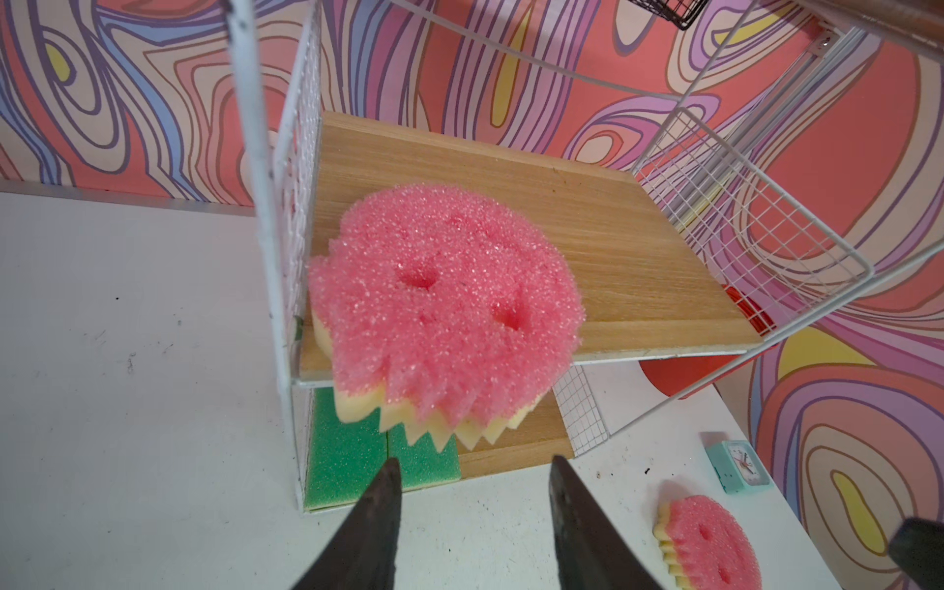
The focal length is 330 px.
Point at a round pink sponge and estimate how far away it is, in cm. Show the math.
Position in the image: (447, 306)
Endpoints: (313, 260), (574, 350)
Span in the image = √((574 - 313)² + (350 - 260)²) = 276 px
Real span ≈ 9.8 cm
Depth = focal length × real span / span in the image = 330 × 9.8 / 276 = 11.7 cm
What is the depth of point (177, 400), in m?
0.308
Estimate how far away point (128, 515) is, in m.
0.255
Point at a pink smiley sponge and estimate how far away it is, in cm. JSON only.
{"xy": [706, 547], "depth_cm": 35.5}
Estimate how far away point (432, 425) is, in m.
0.107
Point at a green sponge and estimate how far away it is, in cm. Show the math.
Position in the image: (349, 447)
Endpoints: (309, 448), (387, 454)
Span in the image = √((387 - 309)² + (454 - 448)²) = 78 px
Real span ≈ 6.9 cm
Depth = focal length × real span / span in the image = 330 × 6.9 / 78 = 29.2 cm
